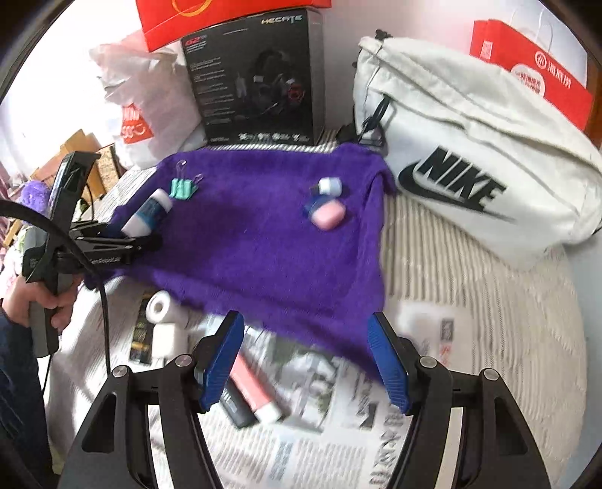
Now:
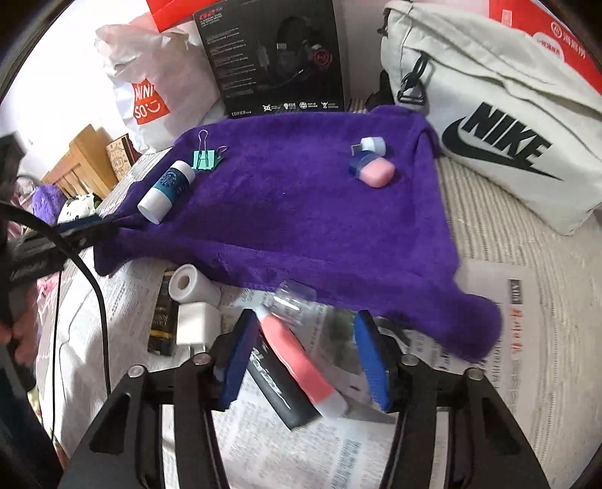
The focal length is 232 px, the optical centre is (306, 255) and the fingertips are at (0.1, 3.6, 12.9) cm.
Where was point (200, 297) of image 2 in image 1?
[171, 320]
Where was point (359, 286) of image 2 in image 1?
[296, 322]
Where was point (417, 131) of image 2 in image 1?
[373, 173]
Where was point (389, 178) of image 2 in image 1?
[338, 222]
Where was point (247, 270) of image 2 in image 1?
[209, 302]
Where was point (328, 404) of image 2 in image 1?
[266, 412]
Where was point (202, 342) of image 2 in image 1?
[172, 356]
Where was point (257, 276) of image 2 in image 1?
[217, 307]
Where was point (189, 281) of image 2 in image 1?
[163, 307]
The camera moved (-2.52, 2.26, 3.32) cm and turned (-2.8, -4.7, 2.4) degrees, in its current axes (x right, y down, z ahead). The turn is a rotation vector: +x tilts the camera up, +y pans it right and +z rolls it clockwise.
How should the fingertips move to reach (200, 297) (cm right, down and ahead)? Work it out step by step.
In image 1: (171, 320)
Lens distortion: too large to triangulate
Depth ≈ 14.6 cm
Right of the camera ≈ -7.3 cm
Down from the camera ≈ 2.9 cm
Offset = (right, down, depth) - fingertips = (-7.3, 2.9, 14.6) - (0.1, 3.6, 12.9) = (-7.4, -0.7, 1.7) cm
Between the fingers? no
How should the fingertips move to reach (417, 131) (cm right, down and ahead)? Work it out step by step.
In image 1: (373, 173)
Lens distortion: too large to triangulate
Depth ≈ 19.4 cm
Right of the camera ≈ 11.4 cm
Down from the camera ≈ -12.8 cm
Offset = (right, down, depth) - fingertips = (11.4, -12.8, 19.4) - (0.1, 3.6, 12.9) = (11.3, -16.4, 6.5) cm
Between the fingers? no
